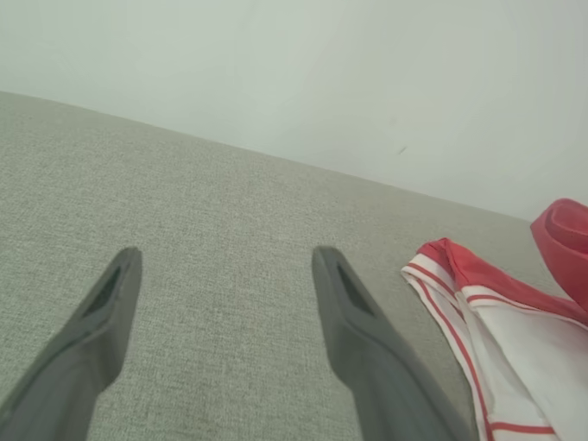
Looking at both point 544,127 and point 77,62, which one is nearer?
point 77,62

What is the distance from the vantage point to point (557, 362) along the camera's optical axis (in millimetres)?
256

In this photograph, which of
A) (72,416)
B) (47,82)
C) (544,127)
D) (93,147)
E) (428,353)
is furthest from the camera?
(544,127)

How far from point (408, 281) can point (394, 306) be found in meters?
0.036

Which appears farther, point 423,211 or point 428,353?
point 423,211

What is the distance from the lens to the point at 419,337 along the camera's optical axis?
0.271 m

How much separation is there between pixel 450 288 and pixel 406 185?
0.416 m

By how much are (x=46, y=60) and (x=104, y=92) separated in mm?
87

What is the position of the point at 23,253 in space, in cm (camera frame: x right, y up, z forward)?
(-15.6, -1.8, 21.9)

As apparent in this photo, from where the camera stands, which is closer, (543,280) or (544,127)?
(543,280)

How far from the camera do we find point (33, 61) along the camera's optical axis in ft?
1.759

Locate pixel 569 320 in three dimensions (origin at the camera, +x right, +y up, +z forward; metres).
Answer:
(0.174, -0.065, 0.289)

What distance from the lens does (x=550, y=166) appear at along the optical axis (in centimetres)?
71.5

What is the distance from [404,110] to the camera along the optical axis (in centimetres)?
64.2

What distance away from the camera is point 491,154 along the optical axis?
2.277 feet

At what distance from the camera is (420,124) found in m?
0.656

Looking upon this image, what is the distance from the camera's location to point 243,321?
0.232m

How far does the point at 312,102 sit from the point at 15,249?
478 millimetres

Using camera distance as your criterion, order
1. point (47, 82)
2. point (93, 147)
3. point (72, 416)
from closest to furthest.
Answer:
point (72, 416) < point (93, 147) < point (47, 82)

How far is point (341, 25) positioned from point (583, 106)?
0.377m

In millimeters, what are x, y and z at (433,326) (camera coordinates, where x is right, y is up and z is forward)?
(90, -70, 286)

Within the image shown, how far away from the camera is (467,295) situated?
0.273 m

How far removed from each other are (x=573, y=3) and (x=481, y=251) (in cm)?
40.3
